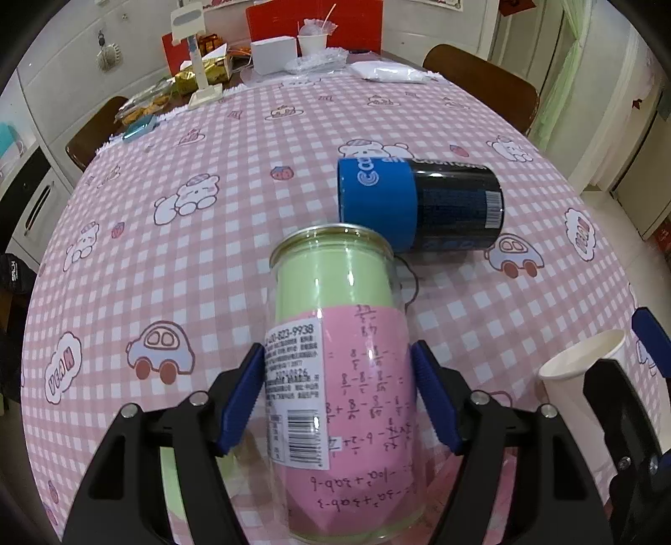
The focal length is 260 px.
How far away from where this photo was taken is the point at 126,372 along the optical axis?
0.138 m

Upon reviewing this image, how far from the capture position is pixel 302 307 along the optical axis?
0.099 meters

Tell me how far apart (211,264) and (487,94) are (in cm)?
71.6

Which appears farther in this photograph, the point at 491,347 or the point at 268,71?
the point at 268,71

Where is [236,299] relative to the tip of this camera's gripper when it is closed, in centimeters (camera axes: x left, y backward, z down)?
(7.0, -3.9, -2.2)

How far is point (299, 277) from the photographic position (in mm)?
106

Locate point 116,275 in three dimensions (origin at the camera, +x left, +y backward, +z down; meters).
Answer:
(0.210, -0.179, -0.005)

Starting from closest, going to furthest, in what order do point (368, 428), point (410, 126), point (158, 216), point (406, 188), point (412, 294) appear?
point (368, 428)
point (406, 188)
point (412, 294)
point (158, 216)
point (410, 126)

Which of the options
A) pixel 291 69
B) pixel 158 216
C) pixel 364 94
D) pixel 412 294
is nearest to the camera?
pixel 412 294

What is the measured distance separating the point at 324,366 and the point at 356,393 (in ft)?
0.048

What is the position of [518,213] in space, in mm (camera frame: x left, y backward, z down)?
(-188, -214, -70)

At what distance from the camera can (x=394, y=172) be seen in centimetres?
13.6

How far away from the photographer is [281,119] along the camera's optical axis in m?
0.298

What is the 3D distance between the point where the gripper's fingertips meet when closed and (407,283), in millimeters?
74

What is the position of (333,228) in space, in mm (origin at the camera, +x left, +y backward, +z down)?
(2, -112, -23)

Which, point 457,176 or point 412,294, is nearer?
point 457,176

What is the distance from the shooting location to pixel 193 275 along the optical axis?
0.179 m

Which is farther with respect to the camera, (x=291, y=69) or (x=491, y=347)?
(x=291, y=69)

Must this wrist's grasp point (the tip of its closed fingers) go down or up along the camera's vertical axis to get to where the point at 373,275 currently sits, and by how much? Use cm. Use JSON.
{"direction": "up", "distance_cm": 3.7}

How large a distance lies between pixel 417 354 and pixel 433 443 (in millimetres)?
74

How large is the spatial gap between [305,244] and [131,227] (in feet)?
0.760

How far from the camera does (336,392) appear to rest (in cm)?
8.3

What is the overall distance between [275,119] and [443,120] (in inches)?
9.52

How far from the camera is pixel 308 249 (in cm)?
11.1

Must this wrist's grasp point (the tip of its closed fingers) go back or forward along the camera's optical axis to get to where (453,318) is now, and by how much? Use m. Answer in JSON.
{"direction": "forward", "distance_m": 0.032}

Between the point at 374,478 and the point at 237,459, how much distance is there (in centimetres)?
9.5

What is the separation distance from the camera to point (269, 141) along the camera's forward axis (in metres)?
0.268
